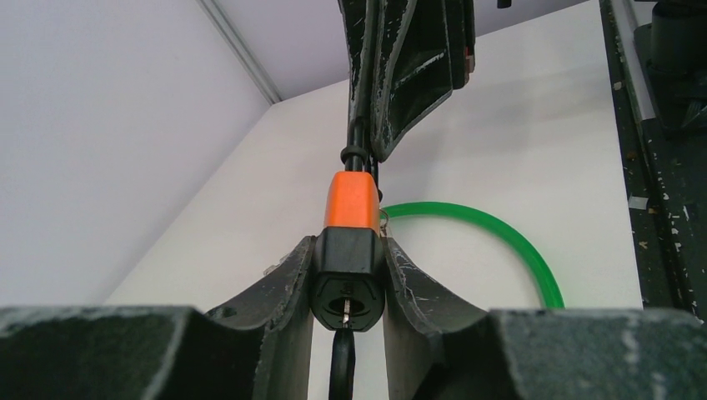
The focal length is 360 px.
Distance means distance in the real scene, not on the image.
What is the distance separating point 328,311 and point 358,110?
94mm

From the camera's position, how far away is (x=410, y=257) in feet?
1.130

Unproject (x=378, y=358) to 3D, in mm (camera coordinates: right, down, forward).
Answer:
(18, 126, 286)

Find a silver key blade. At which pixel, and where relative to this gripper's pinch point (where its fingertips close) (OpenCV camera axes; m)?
(346, 311), offset (0.000, 0.016, -0.041)

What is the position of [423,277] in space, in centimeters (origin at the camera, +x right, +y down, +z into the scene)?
(1.9, 2.1, 10.0)

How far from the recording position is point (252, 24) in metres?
0.814

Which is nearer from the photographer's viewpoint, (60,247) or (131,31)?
(60,247)

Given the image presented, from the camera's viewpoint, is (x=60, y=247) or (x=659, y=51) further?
(x=60, y=247)

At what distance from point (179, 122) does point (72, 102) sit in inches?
7.13

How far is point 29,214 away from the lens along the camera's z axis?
0.524 metres

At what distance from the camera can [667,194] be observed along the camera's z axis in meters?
0.266

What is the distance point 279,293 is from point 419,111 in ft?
0.465

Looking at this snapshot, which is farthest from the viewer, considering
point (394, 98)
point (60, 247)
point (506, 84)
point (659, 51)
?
point (60, 247)

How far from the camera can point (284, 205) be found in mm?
530

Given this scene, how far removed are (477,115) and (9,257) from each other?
0.675m

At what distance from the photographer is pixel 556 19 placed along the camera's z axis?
543 millimetres

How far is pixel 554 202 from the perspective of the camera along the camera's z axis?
313 millimetres

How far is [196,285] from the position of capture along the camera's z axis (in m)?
0.489
